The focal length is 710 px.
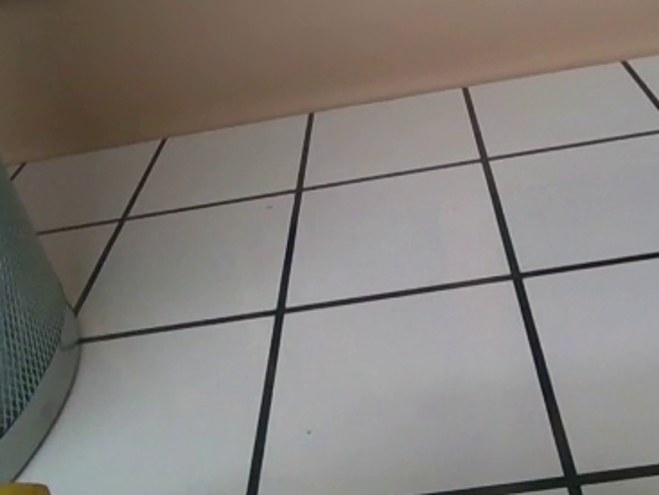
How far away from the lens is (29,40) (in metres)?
0.491

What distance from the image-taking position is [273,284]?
320mm

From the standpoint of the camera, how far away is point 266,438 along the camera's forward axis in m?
0.247

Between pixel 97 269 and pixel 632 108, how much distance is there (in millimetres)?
295

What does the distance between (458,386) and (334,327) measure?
0.062 meters

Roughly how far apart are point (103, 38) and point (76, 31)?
18 mm

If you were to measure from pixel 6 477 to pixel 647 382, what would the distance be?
22.2cm

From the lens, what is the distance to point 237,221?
1.221 feet

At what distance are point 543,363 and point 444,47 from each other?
0.945 ft

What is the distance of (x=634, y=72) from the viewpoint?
0.415 m

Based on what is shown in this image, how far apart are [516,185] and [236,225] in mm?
143

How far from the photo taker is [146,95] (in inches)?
19.97

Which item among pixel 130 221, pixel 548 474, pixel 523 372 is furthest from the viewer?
pixel 130 221

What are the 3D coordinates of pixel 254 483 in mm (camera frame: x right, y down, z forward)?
(-24, 77, 232)

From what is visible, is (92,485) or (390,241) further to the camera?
(390,241)

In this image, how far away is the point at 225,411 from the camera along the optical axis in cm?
26.2

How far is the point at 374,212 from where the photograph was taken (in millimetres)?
350

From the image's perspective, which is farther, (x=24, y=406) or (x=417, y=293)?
(x=417, y=293)

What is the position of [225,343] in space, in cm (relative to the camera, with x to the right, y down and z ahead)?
(-4.2, 3.9, 29.4)

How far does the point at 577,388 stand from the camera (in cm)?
23.2

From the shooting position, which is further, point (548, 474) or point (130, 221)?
point (130, 221)

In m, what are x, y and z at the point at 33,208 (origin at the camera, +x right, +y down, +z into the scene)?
(-0.175, -0.023, 0.436)

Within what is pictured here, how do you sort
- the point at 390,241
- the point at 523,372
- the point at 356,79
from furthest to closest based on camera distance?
1. the point at 356,79
2. the point at 390,241
3. the point at 523,372
